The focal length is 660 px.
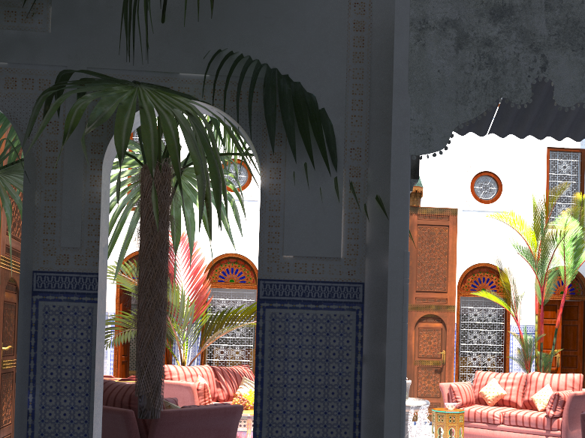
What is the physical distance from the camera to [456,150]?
25.9 feet

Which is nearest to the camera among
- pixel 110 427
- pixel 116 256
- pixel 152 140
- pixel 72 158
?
pixel 152 140

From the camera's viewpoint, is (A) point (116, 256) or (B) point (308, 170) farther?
(A) point (116, 256)

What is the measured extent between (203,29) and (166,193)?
77cm

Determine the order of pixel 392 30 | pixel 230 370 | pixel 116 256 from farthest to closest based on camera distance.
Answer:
pixel 116 256 > pixel 230 370 > pixel 392 30

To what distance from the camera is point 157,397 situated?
10.3 feet

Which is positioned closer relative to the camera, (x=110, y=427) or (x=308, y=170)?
(x=308, y=170)

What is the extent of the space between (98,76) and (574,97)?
1.95 metres

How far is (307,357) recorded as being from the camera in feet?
9.30

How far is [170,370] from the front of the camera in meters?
5.93

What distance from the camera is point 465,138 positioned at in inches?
312

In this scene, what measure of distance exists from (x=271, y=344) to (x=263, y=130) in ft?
3.11

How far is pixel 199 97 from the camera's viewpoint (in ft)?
9.92

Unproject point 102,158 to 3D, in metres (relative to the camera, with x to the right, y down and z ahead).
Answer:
(-0.82, -0.25, 2.95)

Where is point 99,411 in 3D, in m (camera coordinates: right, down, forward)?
(-0.82, 0.81, 2.70)

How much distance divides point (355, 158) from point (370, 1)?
2.35 ft

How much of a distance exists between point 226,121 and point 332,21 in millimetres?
663

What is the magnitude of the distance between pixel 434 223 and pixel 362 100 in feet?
15.8

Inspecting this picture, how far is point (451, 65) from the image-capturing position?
279cm

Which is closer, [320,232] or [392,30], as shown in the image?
[320,232]

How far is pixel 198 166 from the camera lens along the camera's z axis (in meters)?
2.50

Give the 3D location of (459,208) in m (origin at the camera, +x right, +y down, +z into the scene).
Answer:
(1.96, -0.12, 7.78)

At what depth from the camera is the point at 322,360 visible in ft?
9.31
